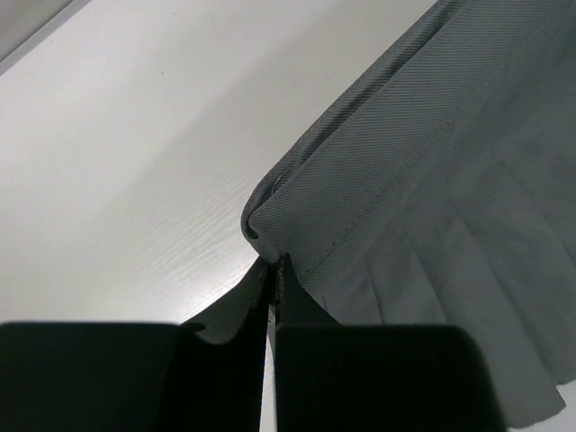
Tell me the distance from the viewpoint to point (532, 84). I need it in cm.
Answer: 28.6 centimeters
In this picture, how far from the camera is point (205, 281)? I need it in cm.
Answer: 33.1 centimeters
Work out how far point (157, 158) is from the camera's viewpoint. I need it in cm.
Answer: 33.8 centimeters
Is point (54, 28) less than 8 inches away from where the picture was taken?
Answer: No
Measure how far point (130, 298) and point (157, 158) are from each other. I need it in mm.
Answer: 136 millimeters
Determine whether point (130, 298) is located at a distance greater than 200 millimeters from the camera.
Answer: Yes
